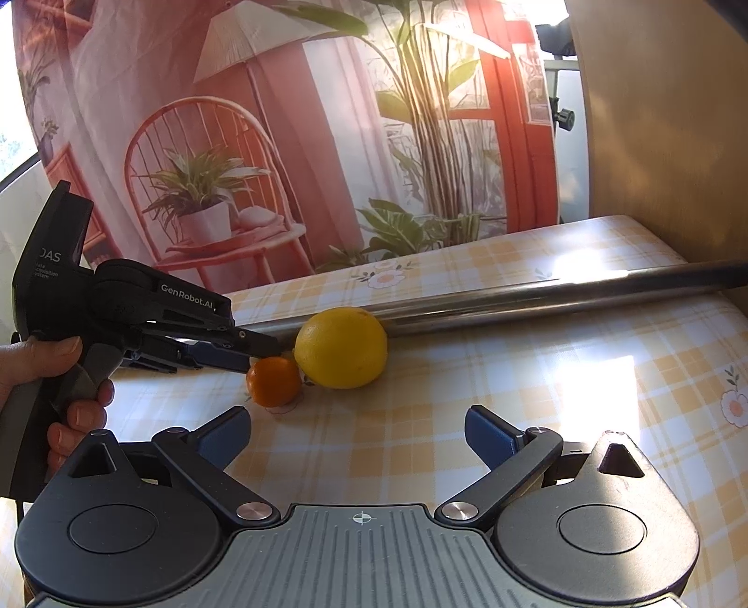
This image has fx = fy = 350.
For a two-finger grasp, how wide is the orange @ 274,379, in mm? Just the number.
40
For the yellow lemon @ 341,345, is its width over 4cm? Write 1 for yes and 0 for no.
1
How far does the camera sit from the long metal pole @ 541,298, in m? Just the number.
0.229
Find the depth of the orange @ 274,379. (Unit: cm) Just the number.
23.8
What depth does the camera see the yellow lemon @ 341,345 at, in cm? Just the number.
21.5
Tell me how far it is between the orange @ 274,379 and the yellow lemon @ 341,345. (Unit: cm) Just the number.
5.9
